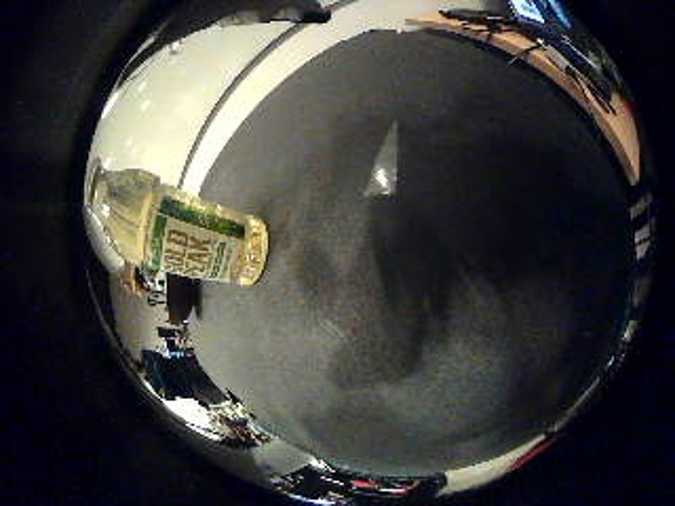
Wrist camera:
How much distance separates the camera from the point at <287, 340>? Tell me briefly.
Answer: That's 10.5 centimeters.
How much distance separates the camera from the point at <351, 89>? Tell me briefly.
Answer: That's 18.7 centimeters.
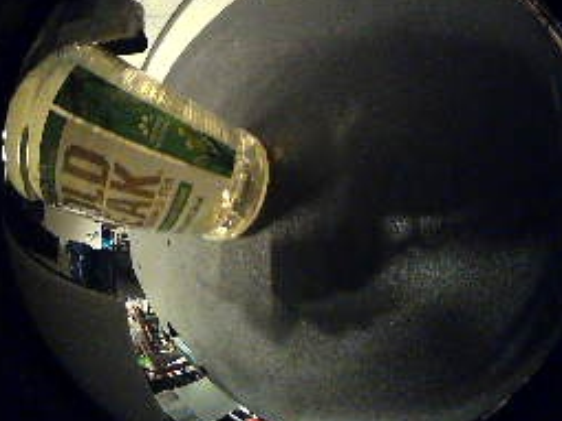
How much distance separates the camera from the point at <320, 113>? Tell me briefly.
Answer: That's 9.0 centimeters.
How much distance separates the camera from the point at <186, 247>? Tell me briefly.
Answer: That's 16.8 centimeters.
